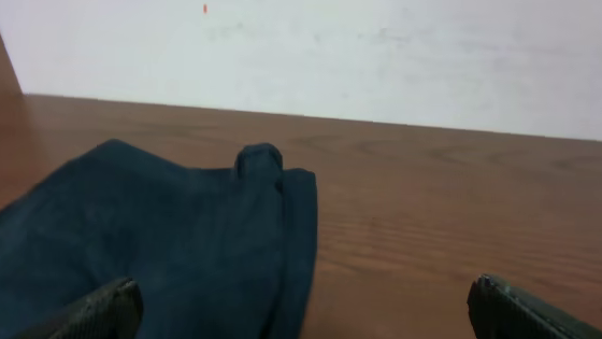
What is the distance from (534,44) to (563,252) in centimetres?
33.7

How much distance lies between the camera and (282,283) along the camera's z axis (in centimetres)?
26.7

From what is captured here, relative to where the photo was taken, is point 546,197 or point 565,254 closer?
point 565,254

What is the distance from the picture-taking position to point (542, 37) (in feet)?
1.706

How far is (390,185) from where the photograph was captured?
1.460ft

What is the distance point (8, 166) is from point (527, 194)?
26.16 inches

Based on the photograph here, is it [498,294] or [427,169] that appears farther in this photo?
[427,169]

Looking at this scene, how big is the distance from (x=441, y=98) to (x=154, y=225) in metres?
0.484

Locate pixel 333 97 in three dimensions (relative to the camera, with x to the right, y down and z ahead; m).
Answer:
(0.056, -0.123, 0.596)

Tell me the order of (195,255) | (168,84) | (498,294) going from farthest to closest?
(168,84) > (195,255) > (498,294)

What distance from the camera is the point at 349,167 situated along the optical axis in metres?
0.476

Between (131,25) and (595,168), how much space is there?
2.478 feet

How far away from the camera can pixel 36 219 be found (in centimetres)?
27.7

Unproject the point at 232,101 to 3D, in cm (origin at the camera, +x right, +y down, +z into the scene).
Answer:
(-12.0, -11.9, 61.7)

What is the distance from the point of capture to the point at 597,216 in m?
0.410

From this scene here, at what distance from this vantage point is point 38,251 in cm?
25.4

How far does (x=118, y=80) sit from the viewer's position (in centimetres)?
61.6

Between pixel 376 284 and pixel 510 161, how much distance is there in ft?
1.118

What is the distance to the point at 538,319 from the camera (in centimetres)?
6.8

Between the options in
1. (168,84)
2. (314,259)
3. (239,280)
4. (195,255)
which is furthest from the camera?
(168,84)

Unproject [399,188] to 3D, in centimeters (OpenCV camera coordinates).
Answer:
(12.4, 2.5, 43.9)

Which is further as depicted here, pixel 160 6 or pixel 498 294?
pixel 160 6

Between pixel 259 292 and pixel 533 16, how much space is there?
21.73 inches
